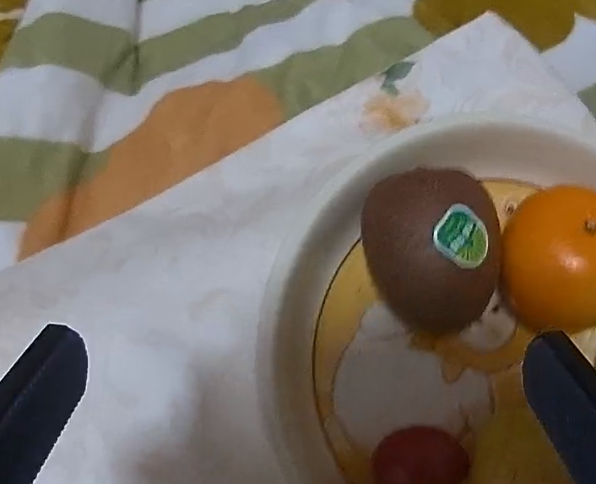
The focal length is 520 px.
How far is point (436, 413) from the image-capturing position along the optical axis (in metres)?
0.189

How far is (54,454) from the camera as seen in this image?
0.185 m

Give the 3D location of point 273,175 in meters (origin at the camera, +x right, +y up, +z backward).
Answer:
(-0.012, 0.032, -0.246)

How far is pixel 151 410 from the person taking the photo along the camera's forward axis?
7.63 inches

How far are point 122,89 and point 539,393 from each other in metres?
0.467

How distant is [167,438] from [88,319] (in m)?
0.060

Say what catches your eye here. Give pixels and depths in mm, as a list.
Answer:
- white cloth (159, 342): 204 mm

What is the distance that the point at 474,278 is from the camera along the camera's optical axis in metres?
0.171

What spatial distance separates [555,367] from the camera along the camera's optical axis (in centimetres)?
9.3

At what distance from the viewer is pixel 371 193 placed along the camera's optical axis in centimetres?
19.1

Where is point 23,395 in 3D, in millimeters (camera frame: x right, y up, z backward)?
(-48, -28, -81)

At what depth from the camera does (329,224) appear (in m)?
0.194

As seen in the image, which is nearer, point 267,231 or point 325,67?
point 267,231

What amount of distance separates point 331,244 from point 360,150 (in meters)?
0.069

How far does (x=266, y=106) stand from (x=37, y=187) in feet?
0.647

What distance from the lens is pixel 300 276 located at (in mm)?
187

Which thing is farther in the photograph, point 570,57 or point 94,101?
point 94,101

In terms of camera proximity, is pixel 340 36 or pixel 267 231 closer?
pixel 267 231
